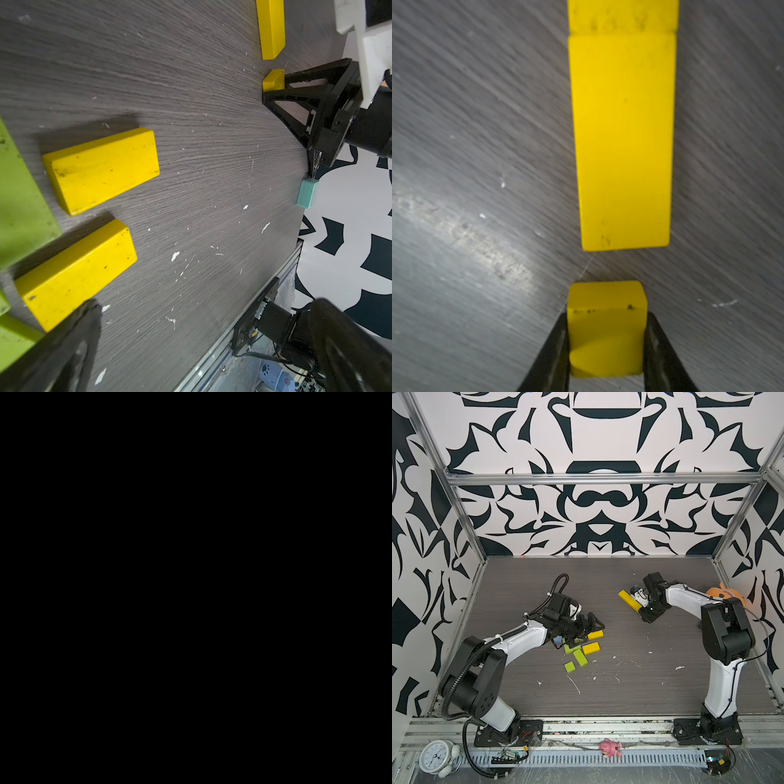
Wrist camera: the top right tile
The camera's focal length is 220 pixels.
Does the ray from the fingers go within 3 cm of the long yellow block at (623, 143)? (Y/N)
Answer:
N
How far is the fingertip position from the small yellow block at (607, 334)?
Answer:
1.6 cm
